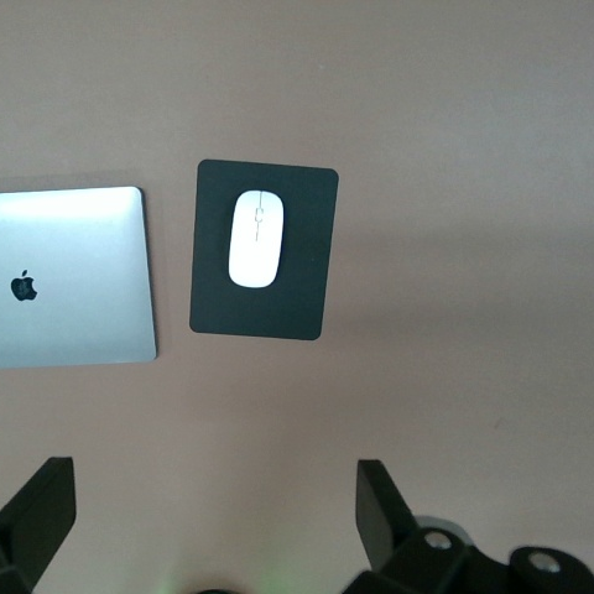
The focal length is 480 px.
Query: Looking from the camera, where would a wedge on the laptop stop it from drifting sideways into the mouse, right or left?
A: right B: left
Result: A
Query: Suppose a robot drags the laptop a little to the right. Relative to the image, is that away from the centre or toward the centre?
A: away from the centre B: toward the centre
Result: B
Query: Which would be less likely to stick out past the edges of a small coaster if placed on it, the mouse or the laptop?
A: the laptop B: the mouse
Result: B
Query: A tally swapped the sizes of the two items. Which item, the mouse or the laptop, did it record as the large one?
A: the laptop B: the mouse
Result: B
